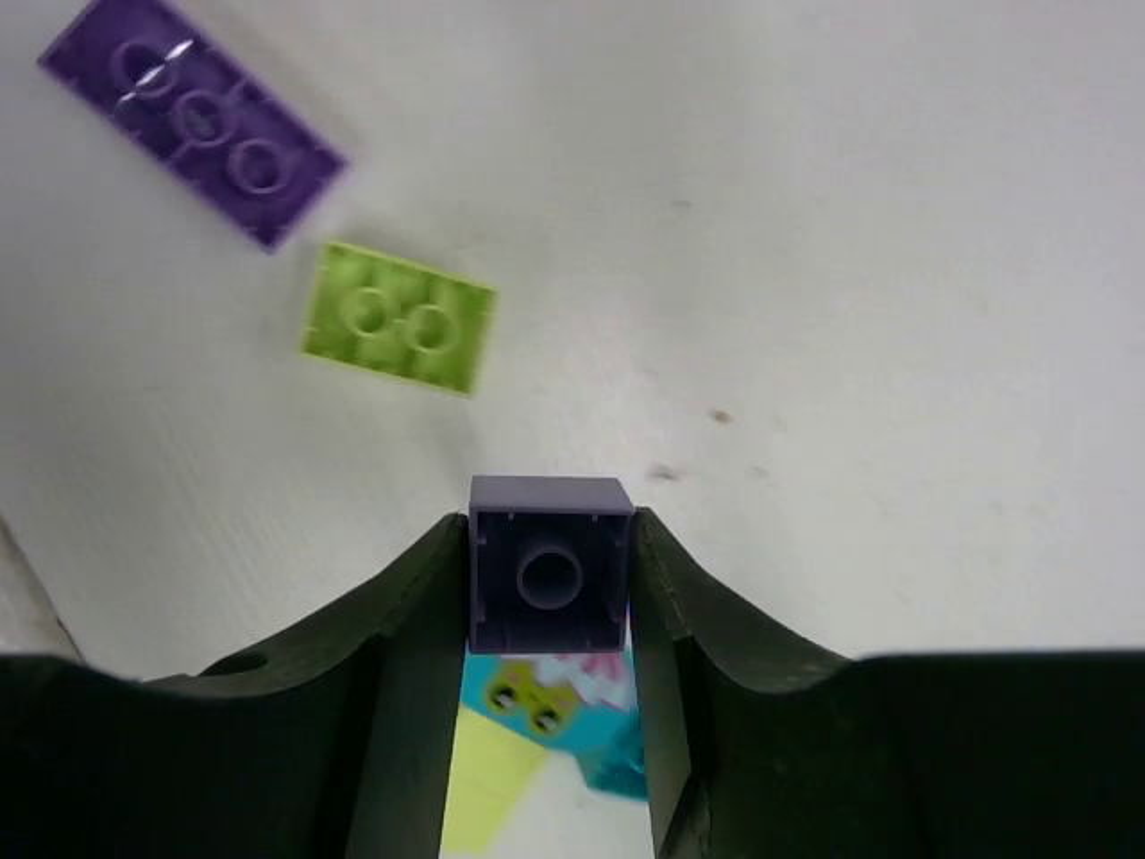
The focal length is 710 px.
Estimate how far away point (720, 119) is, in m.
0.22
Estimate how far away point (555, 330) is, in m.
0.22
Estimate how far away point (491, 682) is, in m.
0.20
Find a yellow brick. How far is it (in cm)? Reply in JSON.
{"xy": [492, 788], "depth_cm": 20.4}
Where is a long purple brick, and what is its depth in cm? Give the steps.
Position in the image: (194, 117)
Edge pixels: (155, 157), (233, 62)
Apparent size = √((233 − 155)² + (157 − 62)²) = 123 px
True size ≈ 3.0 cm
Depth = focal length × true size / apparent size = 710 × 3.0 / 123 = 17.3 cm
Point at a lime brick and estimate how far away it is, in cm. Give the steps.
Position in the image: (398, 319)
Edge pixels: (314, 295), (482, 340)
Apparent size = √((482 − 314)² + (340 − 295)²) = 174 px
True size ≈ 4.5 cm
Depth = focal length × true size / apparent size = 710 × 4.5 / 174 = 18.4 cm
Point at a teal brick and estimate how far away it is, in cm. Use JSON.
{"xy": [600, 734], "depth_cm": 20.9}
